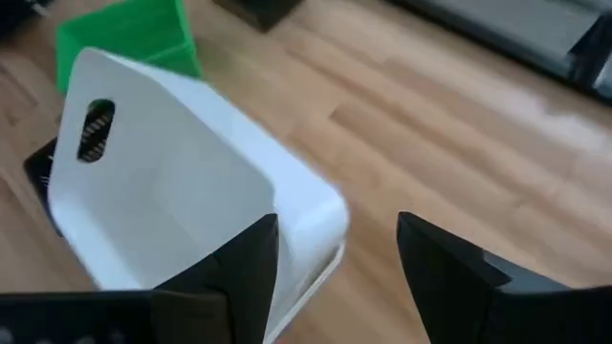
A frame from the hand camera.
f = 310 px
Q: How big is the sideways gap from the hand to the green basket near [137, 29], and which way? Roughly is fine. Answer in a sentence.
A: My estimate is 24 cm left.
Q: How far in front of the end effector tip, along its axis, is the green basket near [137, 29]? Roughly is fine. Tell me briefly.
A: About 34 cm along the axis.
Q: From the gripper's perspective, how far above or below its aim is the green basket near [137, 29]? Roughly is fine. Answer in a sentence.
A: The green basket near [137, 29] is 9 cm up.
